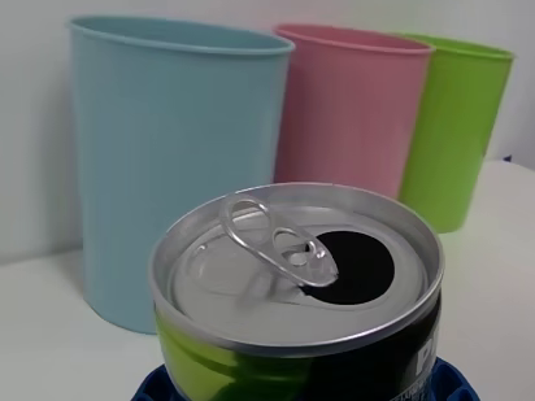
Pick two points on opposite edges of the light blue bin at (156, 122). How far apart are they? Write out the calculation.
Real size ≈ 14.2 cm
Opposite edges: (79, 171), (271, 180)
Size in the image = √((271 − 79)² + (180 − 171)²) = 192 px
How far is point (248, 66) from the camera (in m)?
0.33
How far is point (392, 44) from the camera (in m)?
0.57
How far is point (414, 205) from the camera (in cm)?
61.1
